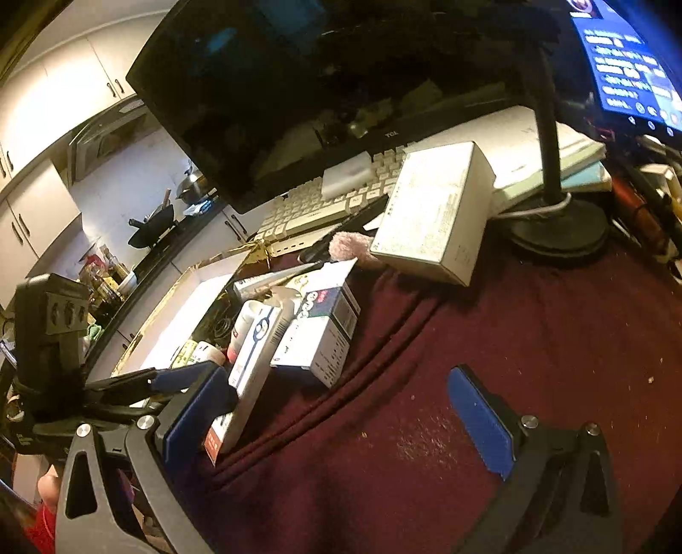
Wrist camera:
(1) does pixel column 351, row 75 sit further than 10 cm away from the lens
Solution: Yes
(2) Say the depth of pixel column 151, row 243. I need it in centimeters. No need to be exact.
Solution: 108
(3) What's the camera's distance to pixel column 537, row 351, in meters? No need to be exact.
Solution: 0.11
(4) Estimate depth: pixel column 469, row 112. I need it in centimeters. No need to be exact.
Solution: 27
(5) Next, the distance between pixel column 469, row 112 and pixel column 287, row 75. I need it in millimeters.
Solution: 264
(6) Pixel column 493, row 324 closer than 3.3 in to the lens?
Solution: No
